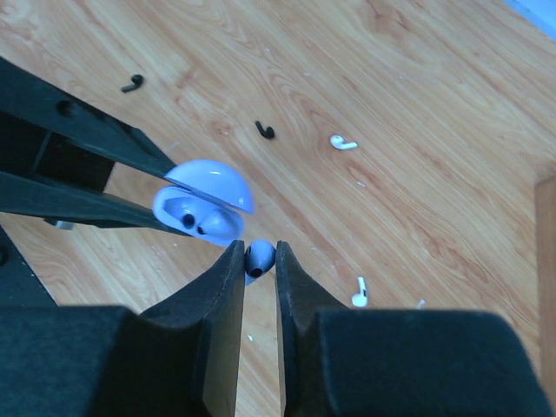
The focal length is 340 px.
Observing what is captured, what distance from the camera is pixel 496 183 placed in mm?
412

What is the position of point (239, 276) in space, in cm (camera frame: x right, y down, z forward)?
(-1.2, 2.3, 11.3)

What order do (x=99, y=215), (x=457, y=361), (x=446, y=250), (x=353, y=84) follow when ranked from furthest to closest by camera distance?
(x=353, y=84) > (x=446, y=250) > (x=99, y=215) > (x=457, y=361)

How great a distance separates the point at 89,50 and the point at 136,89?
0.094 meters

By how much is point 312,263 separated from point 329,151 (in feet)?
0.459

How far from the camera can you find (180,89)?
0.441m

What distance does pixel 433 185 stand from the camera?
410mm

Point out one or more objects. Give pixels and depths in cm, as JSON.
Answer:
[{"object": "tabletop", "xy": [391, 104], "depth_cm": 43.8}]

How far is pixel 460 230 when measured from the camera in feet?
1.300

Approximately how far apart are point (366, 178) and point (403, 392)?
15.68 inches

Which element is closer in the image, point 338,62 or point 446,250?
point 446,250

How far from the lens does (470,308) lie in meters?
0.386

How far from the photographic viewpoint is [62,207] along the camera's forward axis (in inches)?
6.53

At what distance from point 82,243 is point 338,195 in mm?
305

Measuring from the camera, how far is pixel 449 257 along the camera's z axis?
388mm

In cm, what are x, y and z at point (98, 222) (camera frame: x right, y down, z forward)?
(-11.3, 1.1, 21.5)

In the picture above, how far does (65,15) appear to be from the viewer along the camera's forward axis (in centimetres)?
46.9

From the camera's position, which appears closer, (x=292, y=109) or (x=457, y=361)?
(x=457, y=361)
